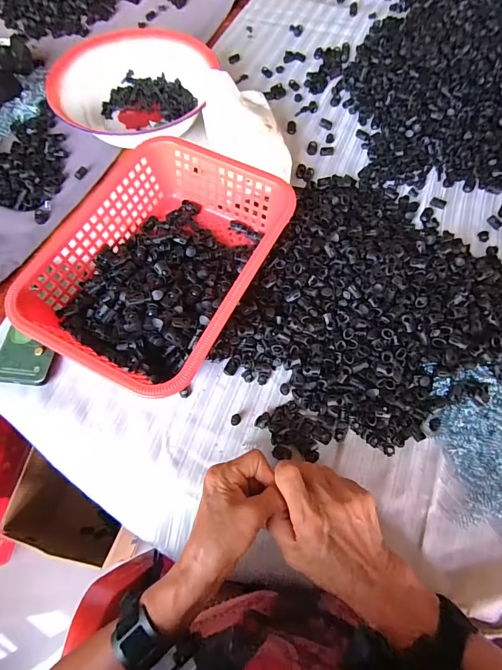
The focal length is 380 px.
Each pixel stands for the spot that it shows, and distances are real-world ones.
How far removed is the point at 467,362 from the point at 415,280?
10.4cm

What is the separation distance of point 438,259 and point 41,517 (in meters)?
0.831

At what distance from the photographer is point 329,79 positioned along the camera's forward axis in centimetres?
62.7

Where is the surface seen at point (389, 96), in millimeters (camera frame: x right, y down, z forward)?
(216, -371, 585)

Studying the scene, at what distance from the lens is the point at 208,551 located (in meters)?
0.290

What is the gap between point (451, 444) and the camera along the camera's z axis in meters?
0.390

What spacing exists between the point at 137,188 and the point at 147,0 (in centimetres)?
55.4

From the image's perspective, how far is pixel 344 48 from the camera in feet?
2.168

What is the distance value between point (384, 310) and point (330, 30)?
0.600 meters

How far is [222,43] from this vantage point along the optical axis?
0.689 metres

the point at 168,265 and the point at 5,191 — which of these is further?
the point at 5,191

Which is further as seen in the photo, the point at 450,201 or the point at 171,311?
the point at 450,201

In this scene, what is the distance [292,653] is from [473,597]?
0.579ft

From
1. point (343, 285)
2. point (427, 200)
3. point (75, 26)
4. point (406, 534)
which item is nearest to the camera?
point (406, 534)

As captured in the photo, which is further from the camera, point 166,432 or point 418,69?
point 418,69

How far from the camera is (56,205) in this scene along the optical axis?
1.784 feet

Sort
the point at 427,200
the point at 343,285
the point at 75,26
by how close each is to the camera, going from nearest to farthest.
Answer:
the point at 343,285, the point at 427,200, the point at 75,26

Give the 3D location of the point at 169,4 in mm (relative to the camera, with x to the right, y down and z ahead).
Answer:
(-161, -655, 746)

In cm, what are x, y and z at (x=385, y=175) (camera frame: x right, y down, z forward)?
(19.3, -22.9, 54.1)

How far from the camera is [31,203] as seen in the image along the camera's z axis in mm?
535

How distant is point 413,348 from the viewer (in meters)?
0.404

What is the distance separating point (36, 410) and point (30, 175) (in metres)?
0.351

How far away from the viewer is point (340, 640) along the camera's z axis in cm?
35.0
